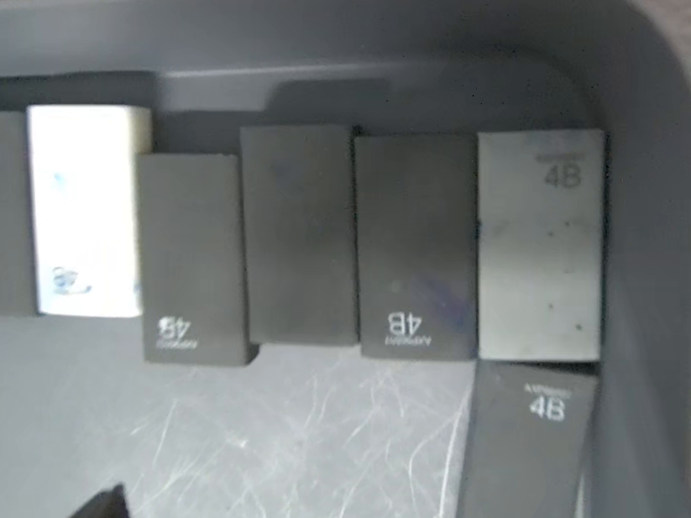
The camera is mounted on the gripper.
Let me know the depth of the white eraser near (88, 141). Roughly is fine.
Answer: Looks like 12 centimetres.
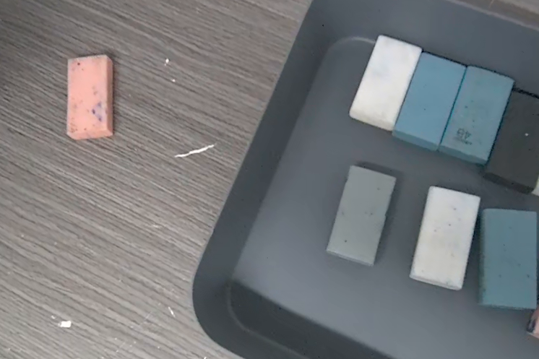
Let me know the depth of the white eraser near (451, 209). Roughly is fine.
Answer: Looks like 24 centimetres.
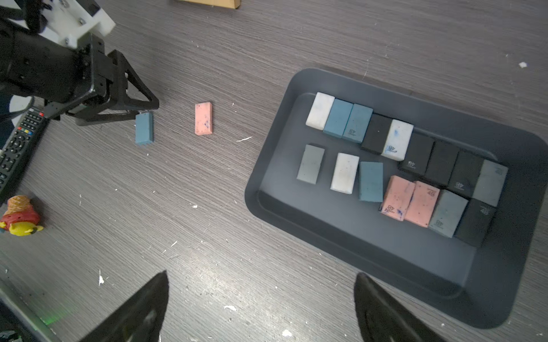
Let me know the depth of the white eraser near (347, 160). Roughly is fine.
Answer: Looks like 24 centimetres.
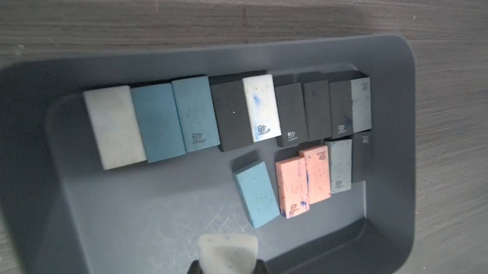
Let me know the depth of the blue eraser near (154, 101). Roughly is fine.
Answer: Looks like 13 centimetres.
